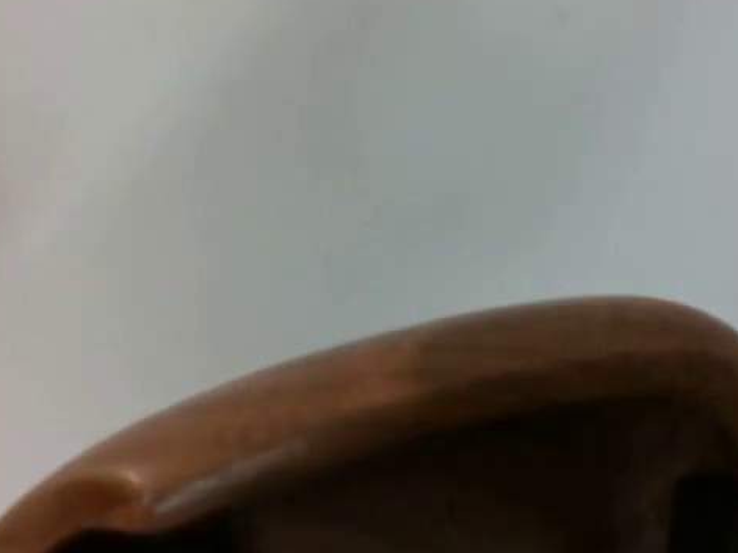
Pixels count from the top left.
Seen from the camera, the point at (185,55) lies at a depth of 37 centimeters.
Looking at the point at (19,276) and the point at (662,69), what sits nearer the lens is the point at (19,276).
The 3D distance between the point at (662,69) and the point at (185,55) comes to 20 centimeters.
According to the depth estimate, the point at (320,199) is 38 centimeters from the camera.
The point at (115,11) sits 37 centimeters from the camera.
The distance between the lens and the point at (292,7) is 39 centimeters.
